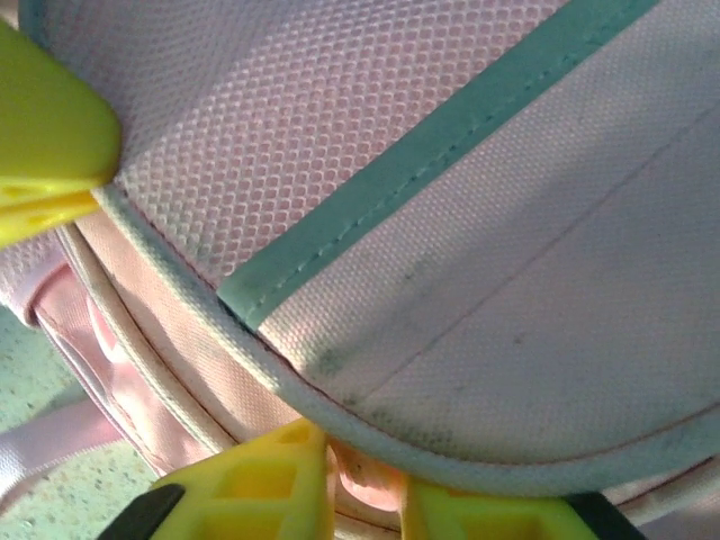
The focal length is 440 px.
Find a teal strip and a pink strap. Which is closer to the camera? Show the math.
Teal strip: pixel (586, 23), depth ≈ 6.4 cm
Pink strap: pixel (73, 430), depth ≈ 19.0 cm
Depths: 6.4 < 19.0
Closer: teal strip
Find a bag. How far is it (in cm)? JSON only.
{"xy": [419, 225], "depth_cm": 6.5}
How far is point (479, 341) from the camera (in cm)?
6.1
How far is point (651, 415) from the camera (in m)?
0.058
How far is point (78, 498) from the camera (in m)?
0.185
